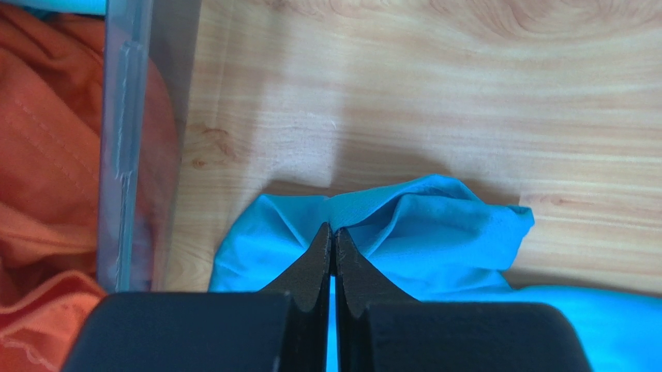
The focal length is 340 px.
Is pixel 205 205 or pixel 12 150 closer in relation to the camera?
pixel 12 150

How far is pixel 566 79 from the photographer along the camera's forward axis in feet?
0.530

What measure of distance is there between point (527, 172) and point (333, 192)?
10.6cm

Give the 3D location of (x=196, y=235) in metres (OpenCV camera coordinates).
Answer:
(-0.088, 0.029, 0.212)

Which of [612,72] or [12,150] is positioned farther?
[612,72]

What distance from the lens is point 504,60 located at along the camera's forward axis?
0.530 feet

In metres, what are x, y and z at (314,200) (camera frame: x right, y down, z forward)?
(-0.012, 0.006, 0.190)

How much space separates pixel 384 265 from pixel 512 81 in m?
0.114

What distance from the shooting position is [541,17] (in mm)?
154

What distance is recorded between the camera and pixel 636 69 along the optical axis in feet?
0.516

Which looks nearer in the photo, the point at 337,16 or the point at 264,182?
the point at 337,16

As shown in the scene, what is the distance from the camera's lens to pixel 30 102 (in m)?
0.119

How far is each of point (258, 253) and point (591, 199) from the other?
7.36 inches

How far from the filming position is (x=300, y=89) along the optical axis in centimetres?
17.5

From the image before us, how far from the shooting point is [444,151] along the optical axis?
179 mm

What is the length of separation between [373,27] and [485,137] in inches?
3.14

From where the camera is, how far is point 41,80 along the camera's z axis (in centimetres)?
12.2
